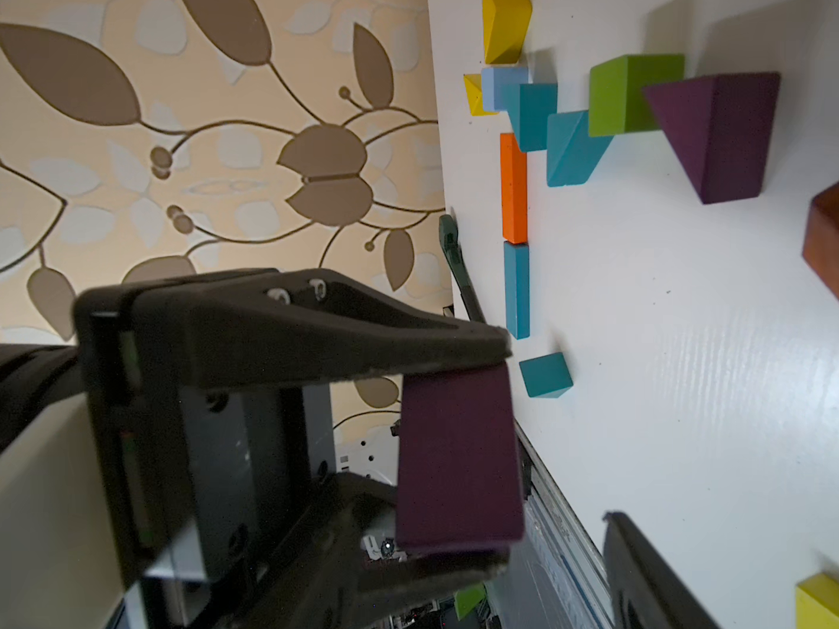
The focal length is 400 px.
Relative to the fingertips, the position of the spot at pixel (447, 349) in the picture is higher.
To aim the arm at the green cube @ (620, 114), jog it 2.5 in to the right and 3.2 in up.
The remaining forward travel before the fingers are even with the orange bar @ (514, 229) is 10.7 in.
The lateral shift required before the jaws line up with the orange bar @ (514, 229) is 1.2 in to the right.
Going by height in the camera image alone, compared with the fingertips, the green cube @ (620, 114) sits higher.
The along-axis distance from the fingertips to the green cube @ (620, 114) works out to 5.1 in.
